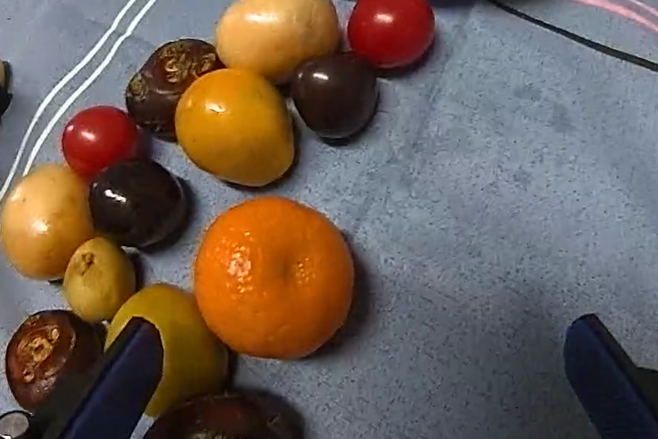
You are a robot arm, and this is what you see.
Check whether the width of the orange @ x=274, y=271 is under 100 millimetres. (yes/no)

Yes

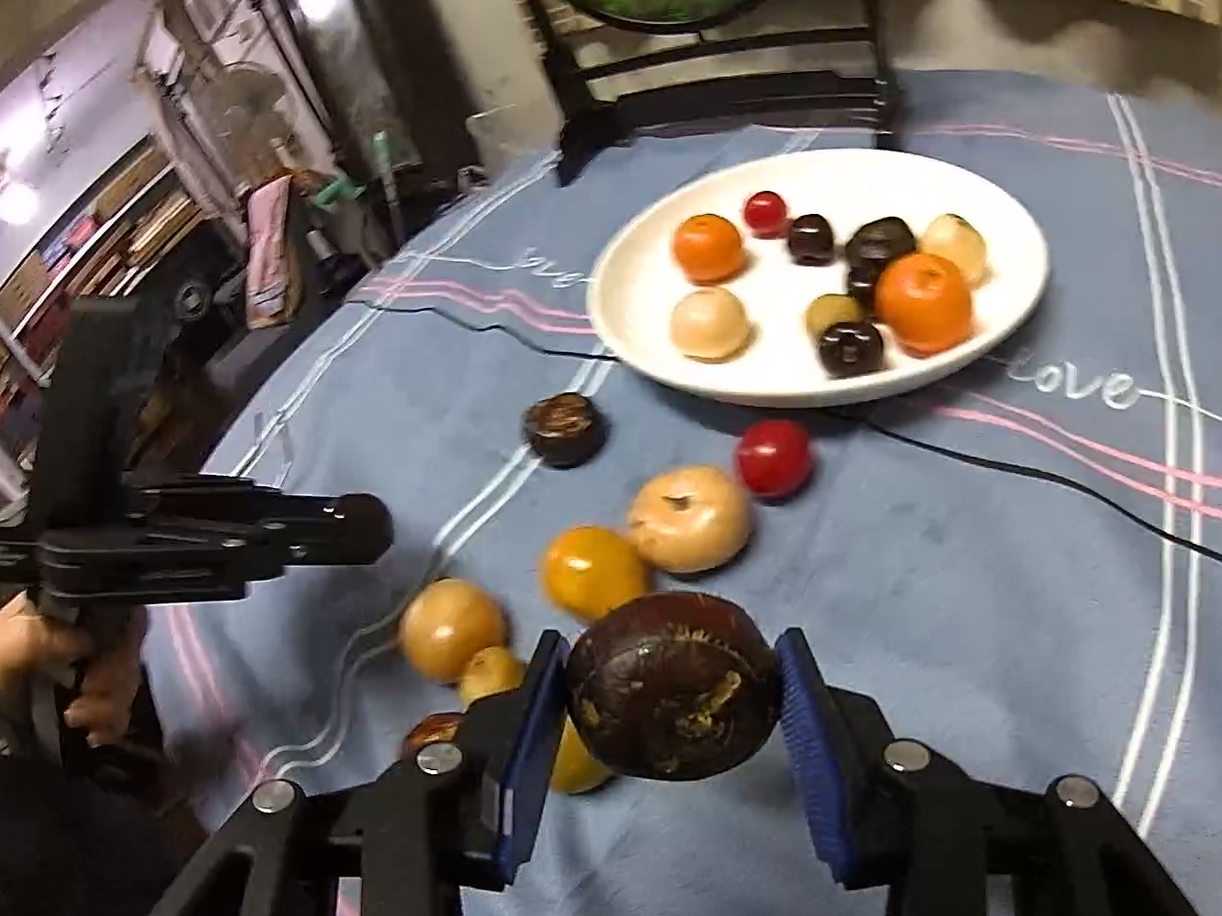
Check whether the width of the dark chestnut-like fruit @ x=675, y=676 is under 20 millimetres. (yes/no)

No

